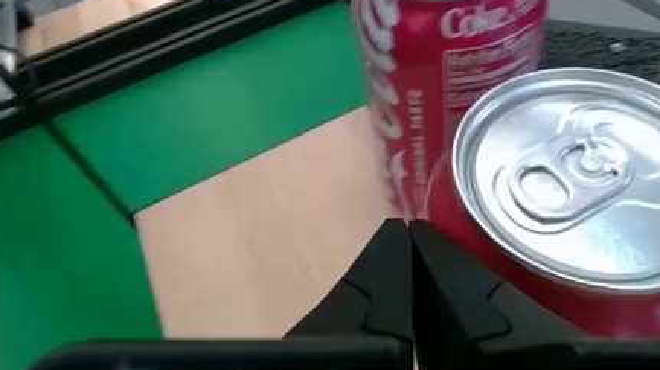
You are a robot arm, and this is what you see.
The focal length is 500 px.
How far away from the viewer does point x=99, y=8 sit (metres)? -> 0.494 meters
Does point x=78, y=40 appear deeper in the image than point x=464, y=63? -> yes
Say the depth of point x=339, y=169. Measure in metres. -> 0.260 meters
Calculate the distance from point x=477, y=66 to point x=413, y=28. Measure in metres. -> 0.024 meters
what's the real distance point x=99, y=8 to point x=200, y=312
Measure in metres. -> 0.395 meters
